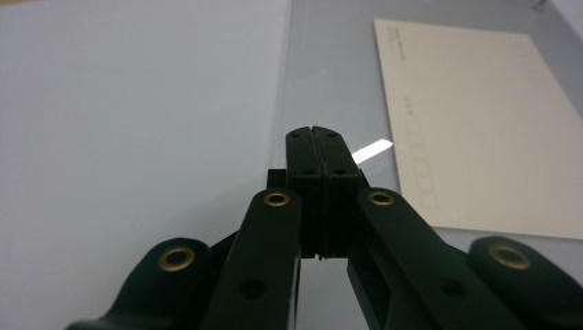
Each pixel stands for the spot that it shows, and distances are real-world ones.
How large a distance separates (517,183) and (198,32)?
0.791ft

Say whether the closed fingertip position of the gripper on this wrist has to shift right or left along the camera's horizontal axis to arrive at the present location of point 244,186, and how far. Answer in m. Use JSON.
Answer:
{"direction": "left", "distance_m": 0.030}

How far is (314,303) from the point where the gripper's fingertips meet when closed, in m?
0.067

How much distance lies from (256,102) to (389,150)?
8.9 cm

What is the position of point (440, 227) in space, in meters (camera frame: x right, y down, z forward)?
(0.077, 0.032, 0.153)

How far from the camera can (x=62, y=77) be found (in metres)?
0.193

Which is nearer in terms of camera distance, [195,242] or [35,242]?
[195,242]

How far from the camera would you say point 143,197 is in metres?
0.149

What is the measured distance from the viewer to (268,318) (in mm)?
48

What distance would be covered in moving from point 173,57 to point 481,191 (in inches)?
8.54

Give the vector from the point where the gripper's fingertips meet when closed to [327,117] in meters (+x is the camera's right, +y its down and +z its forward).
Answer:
(0.018, -0.026, 0.082)

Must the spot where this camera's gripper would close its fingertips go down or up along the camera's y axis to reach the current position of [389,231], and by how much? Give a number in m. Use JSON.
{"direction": "down", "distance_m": 0.020}

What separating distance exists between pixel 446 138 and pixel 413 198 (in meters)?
0.055

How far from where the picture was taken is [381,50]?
0.235m

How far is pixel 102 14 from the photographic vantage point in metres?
0.236

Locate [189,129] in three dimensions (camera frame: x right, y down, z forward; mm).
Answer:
(-60, -21, 176)

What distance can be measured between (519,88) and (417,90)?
0.080 meters

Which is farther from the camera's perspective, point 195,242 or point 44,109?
point 44,109

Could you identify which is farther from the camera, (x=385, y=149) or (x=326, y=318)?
(x=385, y=149)

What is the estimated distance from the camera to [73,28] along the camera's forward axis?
0.223 m

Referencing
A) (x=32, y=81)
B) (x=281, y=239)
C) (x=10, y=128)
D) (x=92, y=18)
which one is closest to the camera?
(x=281, y=239)

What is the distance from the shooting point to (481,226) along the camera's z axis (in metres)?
0.154

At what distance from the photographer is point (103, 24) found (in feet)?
0.752

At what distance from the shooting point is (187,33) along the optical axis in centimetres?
23.0

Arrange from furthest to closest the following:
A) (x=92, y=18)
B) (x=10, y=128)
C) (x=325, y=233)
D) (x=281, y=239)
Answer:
1. (x=92, y=18)
2. (x=10, y=128)
3. (x=325, y=233)
4. (x=281, y=239)

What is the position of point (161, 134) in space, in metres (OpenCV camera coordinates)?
(-0.075, -0.018, 0.172)

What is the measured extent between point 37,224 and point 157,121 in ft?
0.252
